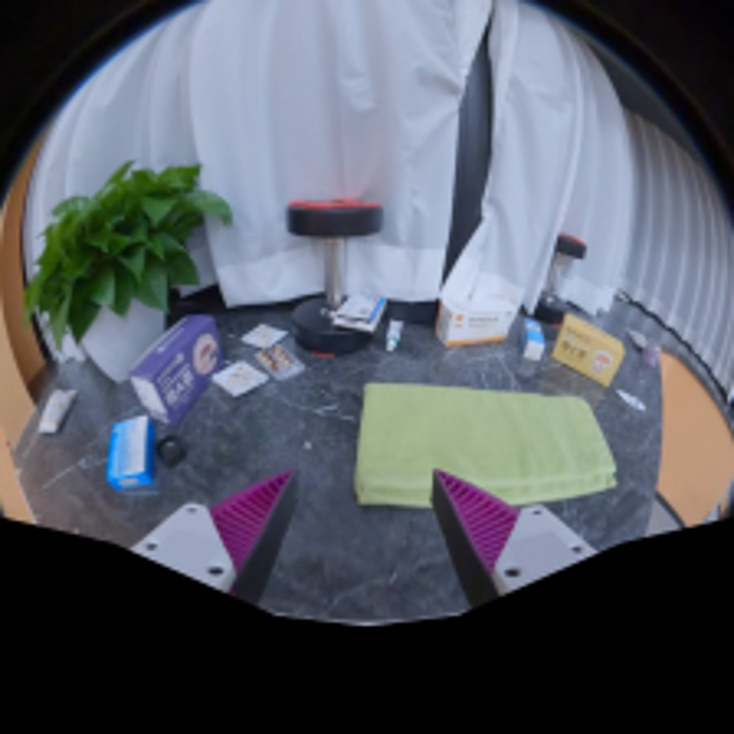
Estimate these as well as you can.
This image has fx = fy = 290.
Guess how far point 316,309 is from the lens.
Close to 54.4 cm.
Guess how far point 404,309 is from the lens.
Close to 61.2 cm.
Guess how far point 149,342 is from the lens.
Close to 43.6 cm.
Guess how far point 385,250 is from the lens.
Close to 53.2 cm.
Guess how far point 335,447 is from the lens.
Close to 35.8 cm.
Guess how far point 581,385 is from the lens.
Close to 48.5 cm.
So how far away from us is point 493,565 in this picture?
Depth: 6.7 cm.
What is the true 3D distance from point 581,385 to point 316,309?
I get 58.1 cm.
